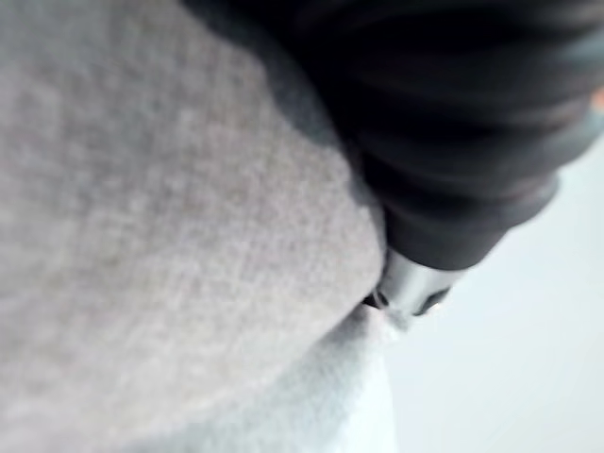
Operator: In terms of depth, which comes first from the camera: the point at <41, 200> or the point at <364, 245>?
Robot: The point at <41, 200>.
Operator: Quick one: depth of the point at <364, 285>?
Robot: 7.2 cm.
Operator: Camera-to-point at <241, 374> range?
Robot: 5.8 cm.
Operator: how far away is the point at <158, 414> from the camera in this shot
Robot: 4.9 cm.
